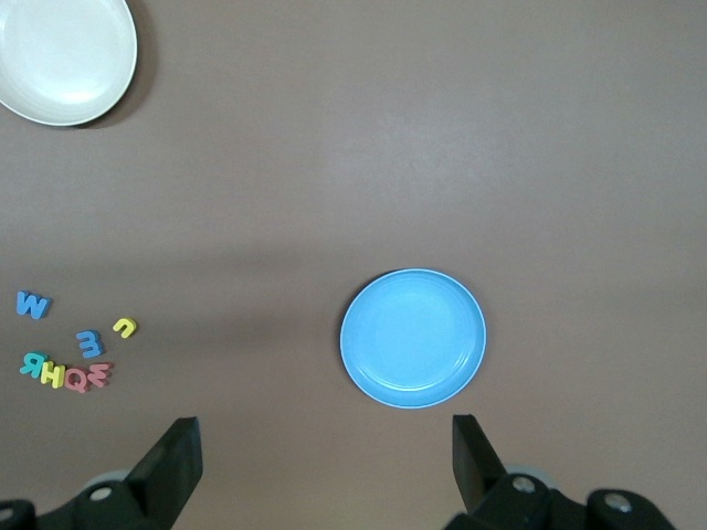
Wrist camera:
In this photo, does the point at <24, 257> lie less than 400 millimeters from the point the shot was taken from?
No.
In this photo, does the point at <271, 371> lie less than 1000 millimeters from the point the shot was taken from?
Yes.
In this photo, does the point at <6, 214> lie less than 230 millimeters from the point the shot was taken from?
No.
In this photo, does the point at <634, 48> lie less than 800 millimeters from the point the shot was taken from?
Yes.
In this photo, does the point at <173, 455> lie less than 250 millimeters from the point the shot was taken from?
Yes.
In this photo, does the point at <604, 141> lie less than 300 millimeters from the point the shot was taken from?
No.
